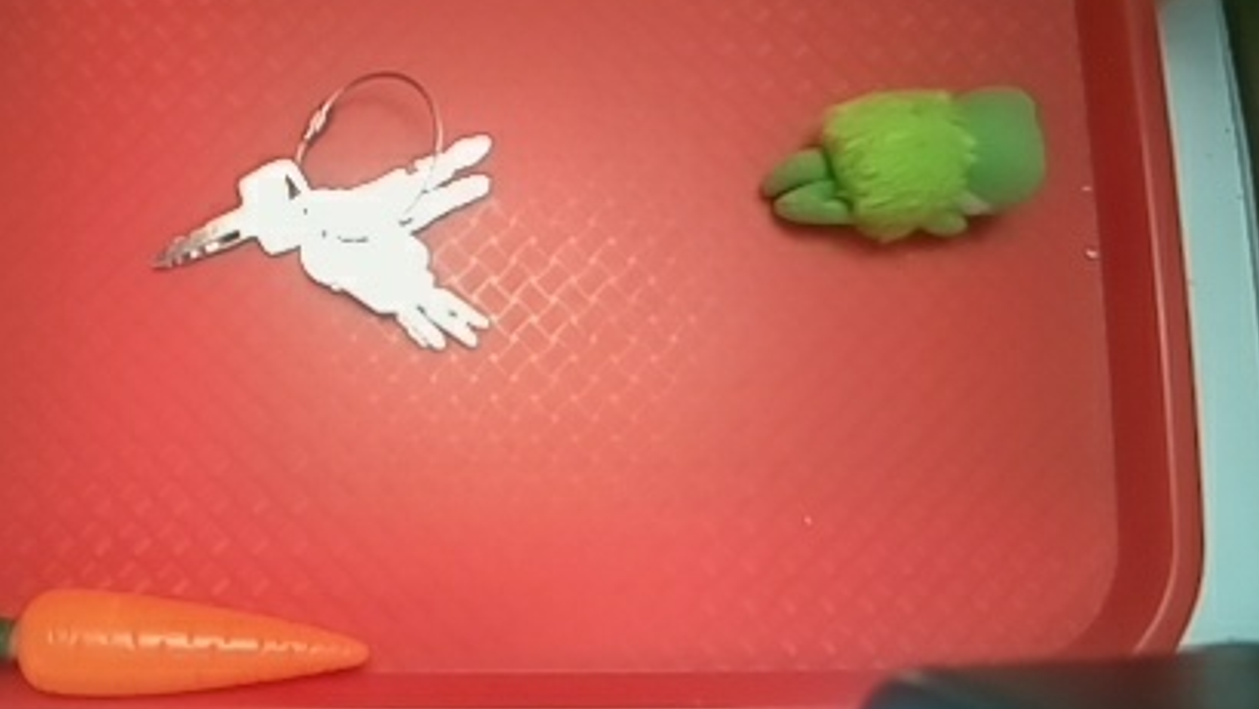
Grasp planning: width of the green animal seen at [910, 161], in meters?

About 0.042 m, judging by the image.

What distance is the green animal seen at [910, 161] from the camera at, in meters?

0.276 m or so.

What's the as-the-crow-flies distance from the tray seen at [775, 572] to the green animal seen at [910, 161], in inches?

About 4.8 in, straight-line.

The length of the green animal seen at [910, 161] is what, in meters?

Approximately 0.075 m.

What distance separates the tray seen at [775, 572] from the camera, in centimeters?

It's roughly 29.7 cm from the lens.

